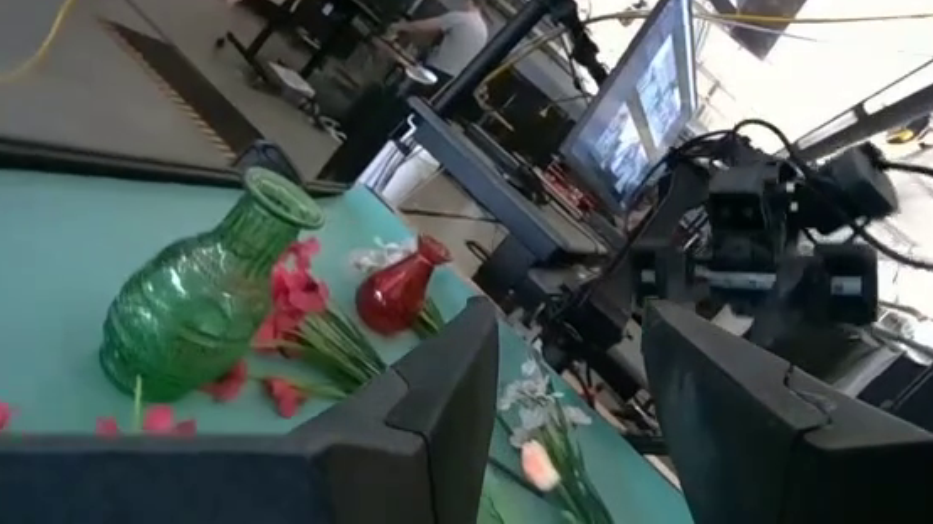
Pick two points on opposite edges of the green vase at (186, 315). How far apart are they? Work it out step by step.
True size ~ 14.1 cm
Edges: (116, 386), (307, 195)
Size in pixels = sqrt((307 - 116)**2 + (386 - 195)**2) = 270 px
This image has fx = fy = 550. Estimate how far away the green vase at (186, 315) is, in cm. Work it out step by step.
Distance = focal length * true size / size in pixels = 550 * 14.1 / 270 = 28.7 cm
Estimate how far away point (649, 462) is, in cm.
76.2
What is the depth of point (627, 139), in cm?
127.9
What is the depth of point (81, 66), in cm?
248.6
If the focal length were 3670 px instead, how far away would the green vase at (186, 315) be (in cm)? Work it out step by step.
Distance = focal length * true size / size in pixels = 3670 * 14.1 / 270 = 191.7 cm
